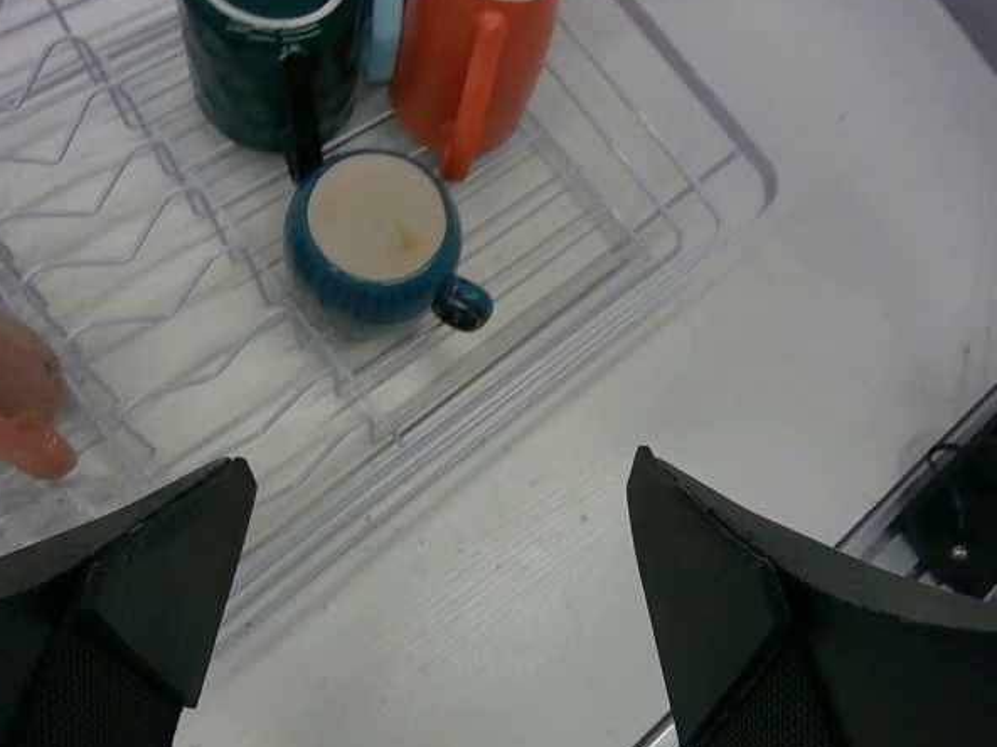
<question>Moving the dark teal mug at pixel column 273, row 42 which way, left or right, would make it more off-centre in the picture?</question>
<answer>left</answer>
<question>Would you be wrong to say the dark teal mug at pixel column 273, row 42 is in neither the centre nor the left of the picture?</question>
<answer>yes</answer>
